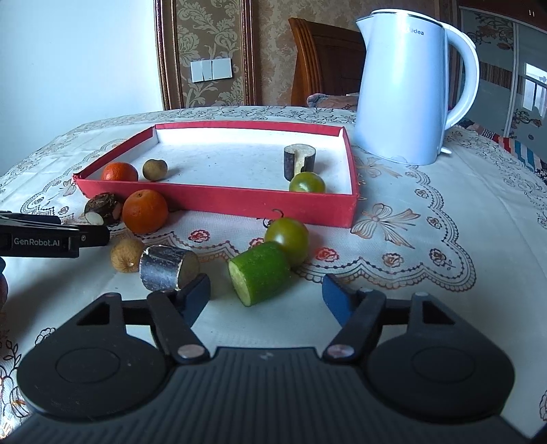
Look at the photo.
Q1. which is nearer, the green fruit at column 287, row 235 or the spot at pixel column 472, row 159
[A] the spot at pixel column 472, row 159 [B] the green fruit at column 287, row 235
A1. [B]

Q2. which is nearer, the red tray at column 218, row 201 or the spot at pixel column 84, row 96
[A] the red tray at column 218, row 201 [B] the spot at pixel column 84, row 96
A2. [A]

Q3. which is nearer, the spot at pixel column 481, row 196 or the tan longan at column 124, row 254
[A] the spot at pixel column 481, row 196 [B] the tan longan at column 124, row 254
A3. [B]

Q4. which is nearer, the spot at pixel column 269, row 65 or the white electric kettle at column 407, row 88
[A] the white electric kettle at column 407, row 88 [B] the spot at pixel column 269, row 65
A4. [A]

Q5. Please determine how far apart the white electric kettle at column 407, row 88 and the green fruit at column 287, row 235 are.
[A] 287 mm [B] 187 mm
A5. [A]

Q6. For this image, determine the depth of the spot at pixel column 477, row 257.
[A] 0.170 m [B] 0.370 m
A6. [A]

